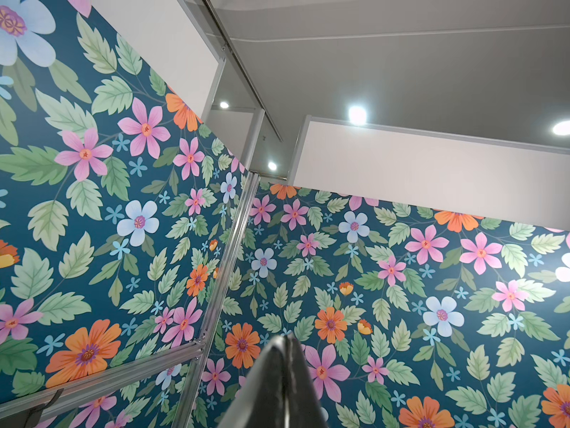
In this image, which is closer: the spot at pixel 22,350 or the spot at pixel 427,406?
spot at pixel 22,350
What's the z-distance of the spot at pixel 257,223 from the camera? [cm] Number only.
81.2
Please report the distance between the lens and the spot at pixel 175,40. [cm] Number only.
60.2
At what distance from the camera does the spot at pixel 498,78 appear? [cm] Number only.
142.7
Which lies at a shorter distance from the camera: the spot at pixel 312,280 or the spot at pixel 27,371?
spot at pixel 27,371
